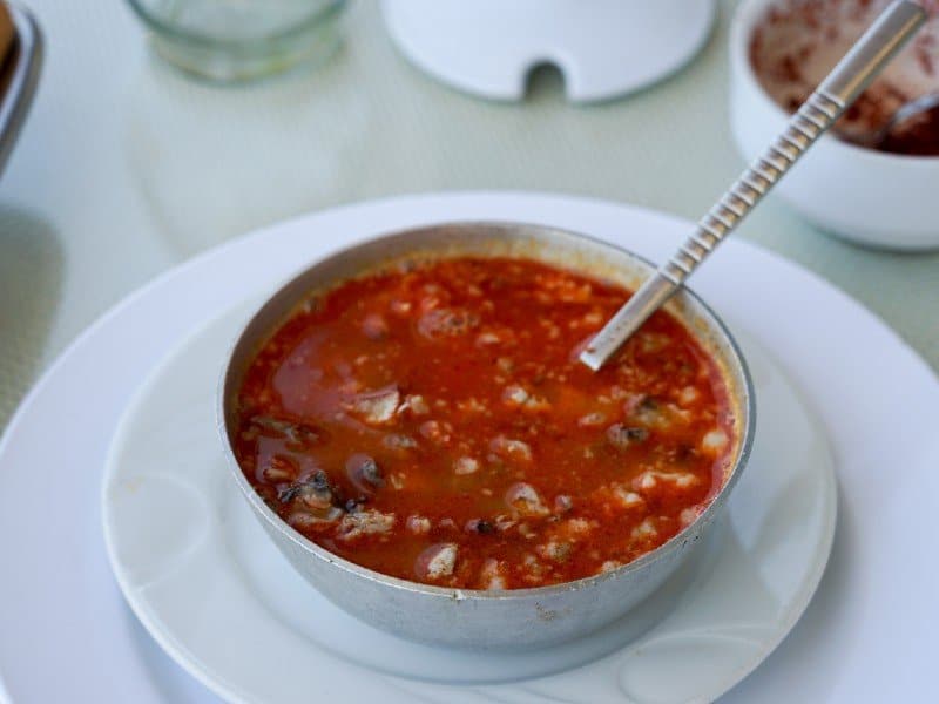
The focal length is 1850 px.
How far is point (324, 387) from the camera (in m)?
0.526
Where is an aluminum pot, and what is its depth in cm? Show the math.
Position in the image: (490, 607)
Edges: (480, 644), (499, 227)
Size in the image = √((499 - 480)² + (644 - 227)²) = 417 px
Real size ≈ 10.7 cm
Distance = focal length · real size / size in the image = 1850 · 10.7 / 417 = 47.5 cm
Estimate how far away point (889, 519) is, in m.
0.521
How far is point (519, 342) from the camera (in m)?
0.541
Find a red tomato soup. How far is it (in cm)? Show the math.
Position in the image: (481, 426)
Edges: (238, 408), (731, 444)
Size in the image = √((731 - 238)² + (444 - 408)²) = 494 px
Real size ≈ 13.7 cm
Distance = focal length · real size / size in the image = 1850 · 13.7 / 494 = 51.3 cm
